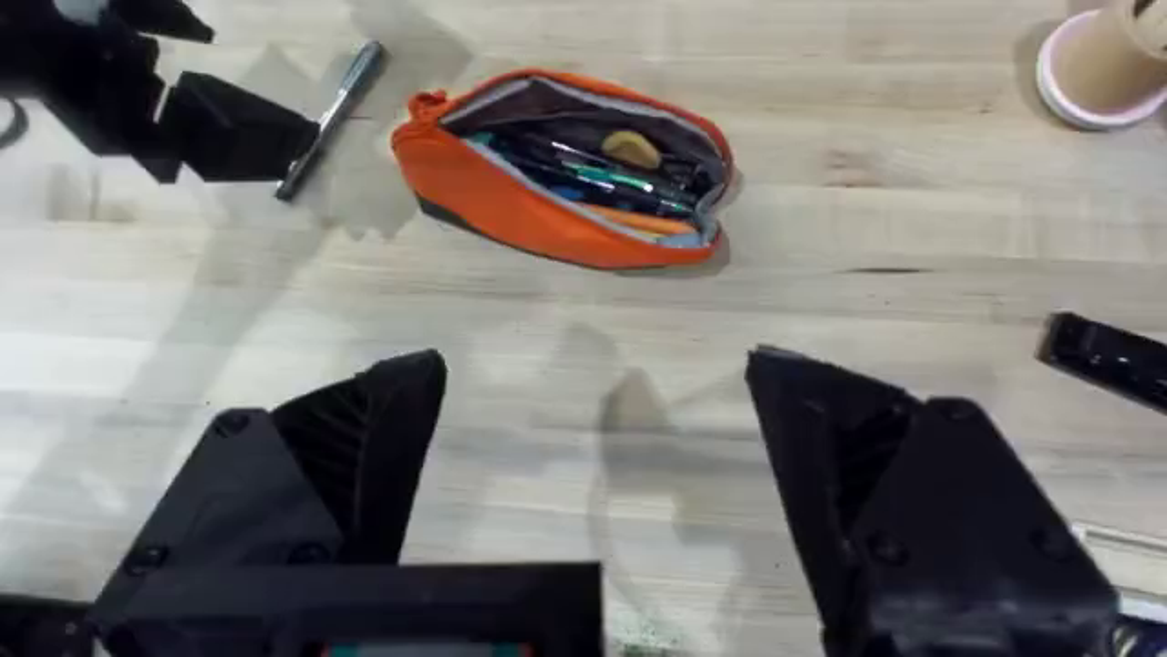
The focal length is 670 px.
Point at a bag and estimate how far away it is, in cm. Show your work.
Pixel: (496, 198)
Edge pixels: (402, 126), (715, 204)
Span in the image = sqrt((715 - 402)**2 + (204 - 126)**2) = 323 px
Actual span ~ 20.6 cm
Depth = focal length * actual span / span in the image = 670 * 20.6 / 323 = 42.7 cm
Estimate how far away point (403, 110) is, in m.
0.510
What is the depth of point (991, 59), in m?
0.461
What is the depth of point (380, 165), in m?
0.507
